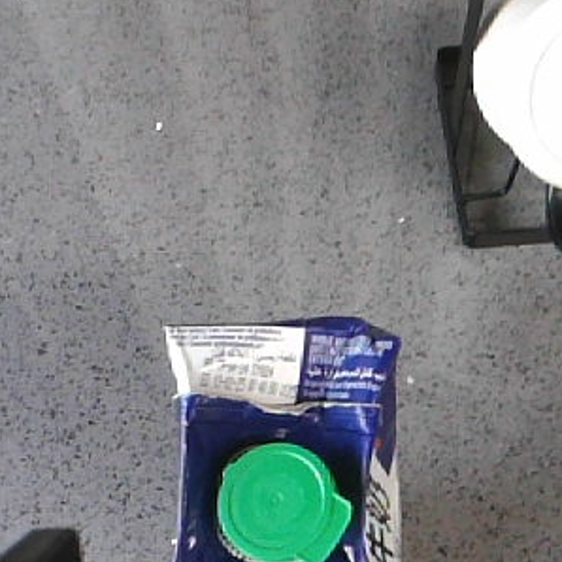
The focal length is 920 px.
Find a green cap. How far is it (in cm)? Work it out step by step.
Location: (281, 508)
Opposite edges: (217, 502), (351, 507)
Apparent size = √((351 - 217)² + (507 - 502)²) = 134 px
Physical size ≈ 3.5 cm
Distance from the camera = focal length × physical size / apparent size = 920 × 3.5 / 134 = 24.0 cm
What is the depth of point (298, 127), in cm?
53.4
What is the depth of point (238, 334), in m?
0.252
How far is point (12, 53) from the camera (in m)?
0.548
